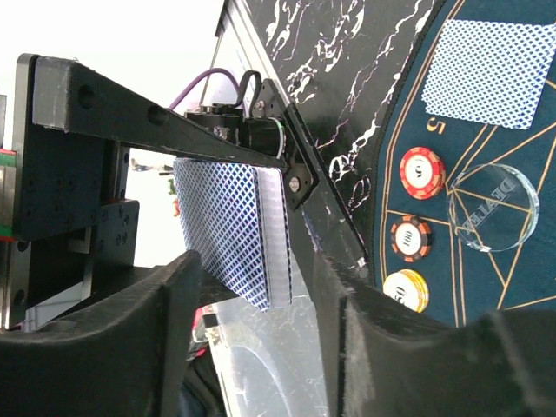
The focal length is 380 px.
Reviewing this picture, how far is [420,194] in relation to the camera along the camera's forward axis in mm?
317

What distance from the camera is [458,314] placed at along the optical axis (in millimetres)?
300

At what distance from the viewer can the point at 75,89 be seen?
0.118 meters

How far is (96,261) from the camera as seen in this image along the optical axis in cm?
17.4

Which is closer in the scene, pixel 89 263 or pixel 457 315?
pixel 89 263

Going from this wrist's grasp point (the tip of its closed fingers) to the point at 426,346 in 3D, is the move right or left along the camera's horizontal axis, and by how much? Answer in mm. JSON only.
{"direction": "right", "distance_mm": 26}

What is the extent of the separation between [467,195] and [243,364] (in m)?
0.561

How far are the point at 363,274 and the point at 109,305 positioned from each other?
0.352m

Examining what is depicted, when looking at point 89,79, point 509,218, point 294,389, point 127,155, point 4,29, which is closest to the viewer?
point 89,79

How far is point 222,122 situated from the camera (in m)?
0.439

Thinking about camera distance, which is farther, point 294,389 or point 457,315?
point 294,389

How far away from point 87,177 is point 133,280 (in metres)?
0.062

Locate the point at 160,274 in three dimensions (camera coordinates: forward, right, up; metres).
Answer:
(0.111, -0.035, -0.020)

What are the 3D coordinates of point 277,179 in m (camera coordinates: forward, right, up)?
(0.157, 0.000, 0.012)

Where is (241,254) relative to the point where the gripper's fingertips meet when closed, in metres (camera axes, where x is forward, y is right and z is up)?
(0.022, -0.008, -0.002)

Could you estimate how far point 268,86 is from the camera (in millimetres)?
551

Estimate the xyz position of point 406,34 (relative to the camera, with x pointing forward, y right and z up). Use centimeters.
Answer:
(33.8, 11.5, 15.6)

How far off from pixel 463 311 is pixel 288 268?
0.200 metres

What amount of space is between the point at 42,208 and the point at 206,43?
2.235 feet

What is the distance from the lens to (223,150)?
17.8 centimetres

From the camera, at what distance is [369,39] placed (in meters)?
0.378

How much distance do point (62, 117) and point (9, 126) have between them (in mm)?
19

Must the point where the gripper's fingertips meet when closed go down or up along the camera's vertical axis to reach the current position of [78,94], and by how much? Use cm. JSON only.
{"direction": "up", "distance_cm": 5.7}

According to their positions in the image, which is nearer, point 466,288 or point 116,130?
point 116,130

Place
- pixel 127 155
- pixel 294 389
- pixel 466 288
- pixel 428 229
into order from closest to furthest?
pixel 127 155 → pixel 466 288 → pixel 428 229 → pixel 294 389

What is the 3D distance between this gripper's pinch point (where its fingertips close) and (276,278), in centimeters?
1.9

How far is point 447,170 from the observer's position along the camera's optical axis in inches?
11.86
